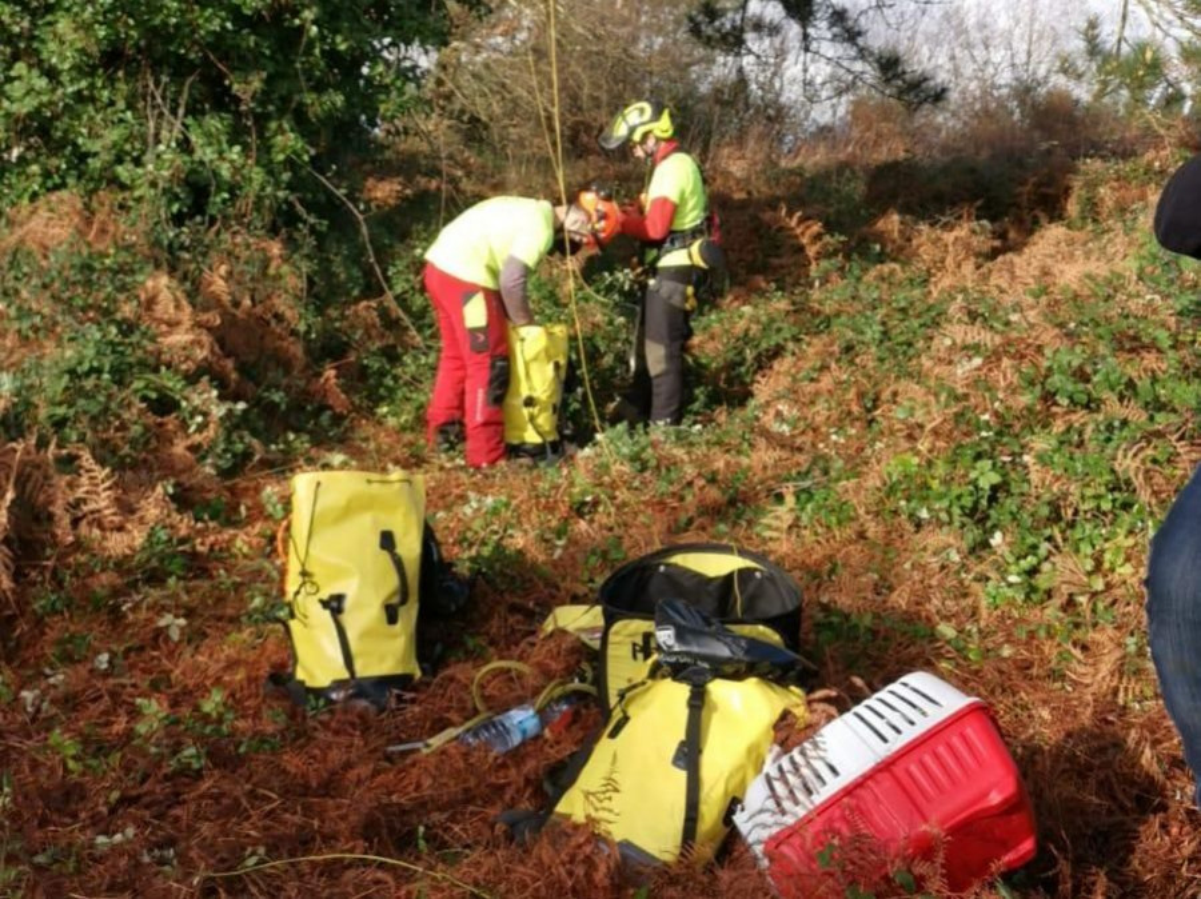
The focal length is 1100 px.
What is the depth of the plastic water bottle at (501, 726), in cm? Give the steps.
Opposite edges: (462, 742), (538, 712)
Real span ~ 28.8 cm
Span in pixels = sqrt((538 - 462)**2 + (742 - 712)**2) = 82 px
Depth = focal length * real span / span in pixels = 1100 * 28.8 / 82 = 386.3 cm
